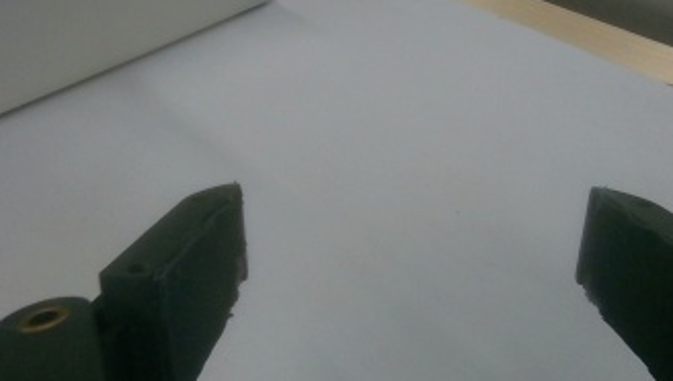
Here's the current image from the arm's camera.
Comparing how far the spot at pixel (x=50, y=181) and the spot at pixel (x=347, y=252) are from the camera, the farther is the spot at pixel (x=50, y=181).
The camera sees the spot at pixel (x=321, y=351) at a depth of 0.205 m.
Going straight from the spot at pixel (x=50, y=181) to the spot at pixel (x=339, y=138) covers 0.180 m.
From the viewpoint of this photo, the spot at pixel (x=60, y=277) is 0.241 m away.
